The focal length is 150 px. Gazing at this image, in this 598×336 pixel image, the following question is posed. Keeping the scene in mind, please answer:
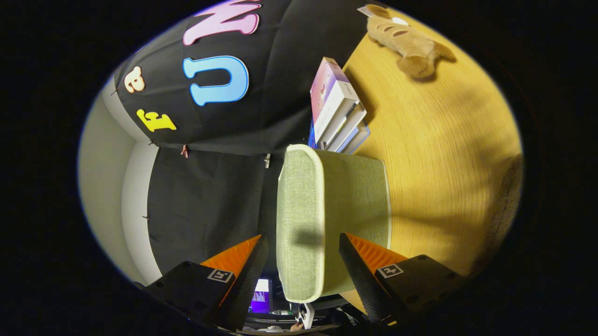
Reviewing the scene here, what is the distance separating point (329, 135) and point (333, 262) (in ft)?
0.889

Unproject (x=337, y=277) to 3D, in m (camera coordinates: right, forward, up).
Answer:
(0.047, 0.162, -0.166)

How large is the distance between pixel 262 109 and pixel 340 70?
0.519 metres

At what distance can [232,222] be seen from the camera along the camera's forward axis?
2.830ft

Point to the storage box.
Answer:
(327,210)

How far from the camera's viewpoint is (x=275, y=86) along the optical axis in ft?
1.762

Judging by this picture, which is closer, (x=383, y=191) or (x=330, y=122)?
(x=383, y=191)

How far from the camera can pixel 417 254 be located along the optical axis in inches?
5.84

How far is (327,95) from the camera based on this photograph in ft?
0.926

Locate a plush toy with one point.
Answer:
[404, 39]

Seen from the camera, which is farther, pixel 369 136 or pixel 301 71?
pixel 301 71

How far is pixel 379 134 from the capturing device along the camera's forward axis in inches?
10.70

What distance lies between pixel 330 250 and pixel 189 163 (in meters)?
1.249

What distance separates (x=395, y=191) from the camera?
0.759 ft

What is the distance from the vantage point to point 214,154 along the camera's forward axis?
1.028m

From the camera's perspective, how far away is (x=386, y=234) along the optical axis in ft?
0.676

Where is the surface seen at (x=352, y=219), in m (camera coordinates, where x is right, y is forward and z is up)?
(0.067, 0.194, -0.071)

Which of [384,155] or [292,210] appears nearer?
[292,210]

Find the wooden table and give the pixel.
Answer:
(444, 140)

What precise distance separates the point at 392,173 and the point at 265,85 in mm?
604
